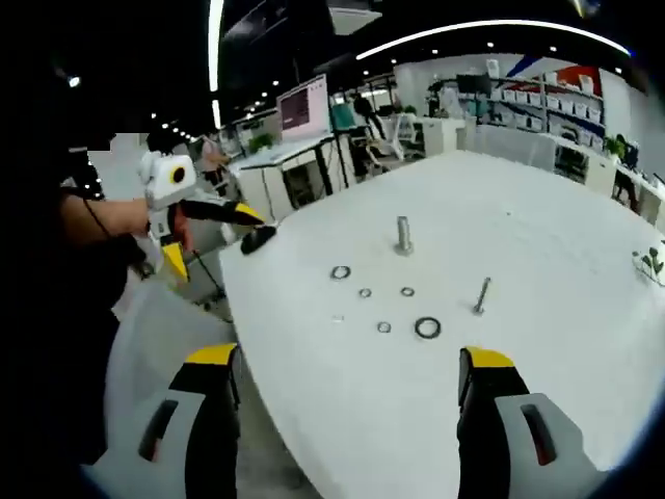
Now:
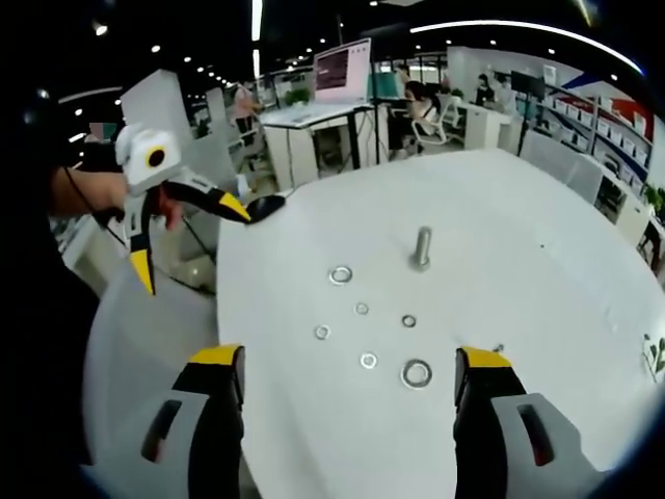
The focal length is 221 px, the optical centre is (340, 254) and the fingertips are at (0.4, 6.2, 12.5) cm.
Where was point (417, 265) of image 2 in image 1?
[403, 251]
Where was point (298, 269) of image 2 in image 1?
[300, 278]
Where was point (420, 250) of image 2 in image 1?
[402, 237]
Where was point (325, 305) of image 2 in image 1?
[332, 298]
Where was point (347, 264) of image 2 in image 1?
[344, 264]
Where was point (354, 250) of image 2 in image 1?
[347, 251]
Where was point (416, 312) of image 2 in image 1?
[412, 285]
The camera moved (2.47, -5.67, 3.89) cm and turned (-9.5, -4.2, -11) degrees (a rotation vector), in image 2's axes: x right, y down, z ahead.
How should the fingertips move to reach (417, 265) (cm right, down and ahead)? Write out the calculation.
In image 1: (403, 251)
Lens distortion: small
Corrected for the turn = (403, 251) rotated by (9.5, 4.2, 11) degrees = (425, 228)
Parallax in y = 228 - 265 = -37 px
Pixels from centre = 228 - 254 = -26 px
Depth = (focal length · move down - pixels from centre · move ahead) / parallax = (221 · (-5.67) - (-26) · 3.89) / (-37) = (-1253.07 - (-101.14)) / (-37) = -1151.93 / (-37) = 31.1 cm
Right of the camera ≈ 11.3 cm
Down from the camera ≈ 1.7 cm
From the fingertips = (right, down, depth) - fingertips = (11.3, 1.7, 31.1) - (0.4, 6.2, 12.5) = (10.9, -4.5, 18.6) cm
Between the fingers? no
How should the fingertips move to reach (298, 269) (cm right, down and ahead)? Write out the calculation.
In image 1: (300, 278)
Lens distortion: small
Corrected for the turn = (300, 278) rotated by (9.5, 4.2, 11) degrees = (316, 235)
Parallax in y = 235 - 269 = -34 px
Pixels from centre = 235 - 254 = -19 px
Depth = (focal length · move down - pixels from centre · move ahead) / parallax = (221 · (-5.67) - (-19) · 3.89) / (-34) = (-1253.07 - (-73.91)) / (-34) = -1179.16 / (-34) = 34.7 cm
Right of the camera = (x - centre x) · depth / focal length = (298 - 340) · 34.7 / 221 = -6.6 cm
Down from the camera = (y - centre y) · depth / focal length = (269 - 254) · 34.7 / 221 = 2.4 cm
From the fingertips = (right, down, depth) - fingertips = (-6.6, 2.4, 34.7) - (0.4, 6.2, 12.5) = (-7.0, -3.8, 22.2) cm
Between the fingers? no
